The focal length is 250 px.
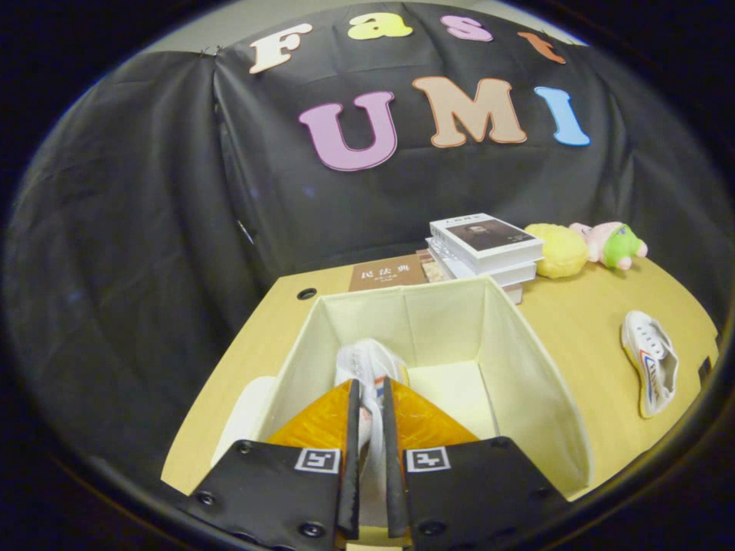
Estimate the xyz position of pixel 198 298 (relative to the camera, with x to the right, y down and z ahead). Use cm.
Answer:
(-58.3, 8.5, 72.2)

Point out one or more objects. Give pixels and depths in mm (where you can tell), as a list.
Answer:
- brown book (388, 273): 589 mm
- white shoe (366, 363)
- wooden table (583, 321): 335 mm
- open cream fabric storage box (530, 383)
- pink-green plush toy (610, 243)
- yellow plush (556, 251): 444 mm

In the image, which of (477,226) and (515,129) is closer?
(477,226)

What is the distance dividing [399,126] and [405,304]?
0.768 meters

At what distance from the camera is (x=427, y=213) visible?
873 mm

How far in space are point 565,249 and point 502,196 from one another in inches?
18.27

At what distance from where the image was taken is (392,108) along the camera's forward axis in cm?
67.8

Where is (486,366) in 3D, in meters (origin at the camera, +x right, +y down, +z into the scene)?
(0.148, 0.128, 0.268)

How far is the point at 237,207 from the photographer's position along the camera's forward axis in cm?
88.5

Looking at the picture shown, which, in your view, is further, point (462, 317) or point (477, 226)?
point (477, 226)

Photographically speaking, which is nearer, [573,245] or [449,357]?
[449,357]

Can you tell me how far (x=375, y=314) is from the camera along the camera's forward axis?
286mm

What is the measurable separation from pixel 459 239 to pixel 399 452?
0.510m

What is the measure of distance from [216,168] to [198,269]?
0.449 meters

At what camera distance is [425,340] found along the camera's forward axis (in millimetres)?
302

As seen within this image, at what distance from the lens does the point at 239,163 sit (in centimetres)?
80.4

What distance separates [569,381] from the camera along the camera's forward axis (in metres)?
0.244

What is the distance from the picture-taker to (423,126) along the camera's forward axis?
0.706m
